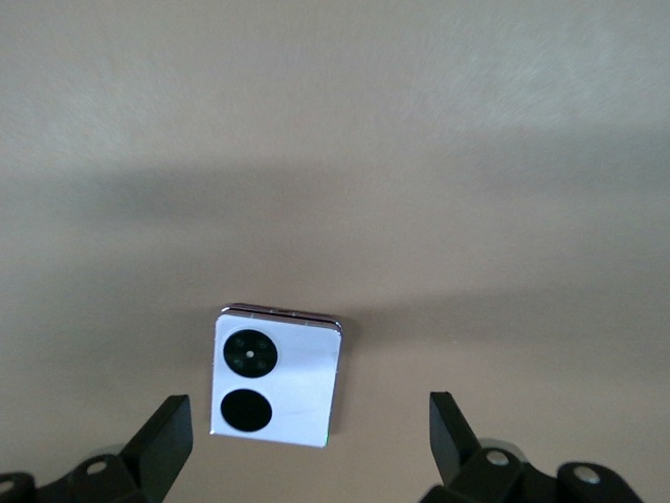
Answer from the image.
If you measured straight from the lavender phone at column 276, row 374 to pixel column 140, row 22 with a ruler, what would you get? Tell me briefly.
Roughly 20.1 centimetres.
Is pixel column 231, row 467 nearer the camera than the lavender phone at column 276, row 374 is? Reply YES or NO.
NO.
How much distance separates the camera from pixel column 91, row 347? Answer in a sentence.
The camera is 25.4 centimetres from pixel column 91, row 347.
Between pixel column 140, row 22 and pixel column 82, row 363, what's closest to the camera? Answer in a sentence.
Pixel column 140, row 22 is the nearer one.
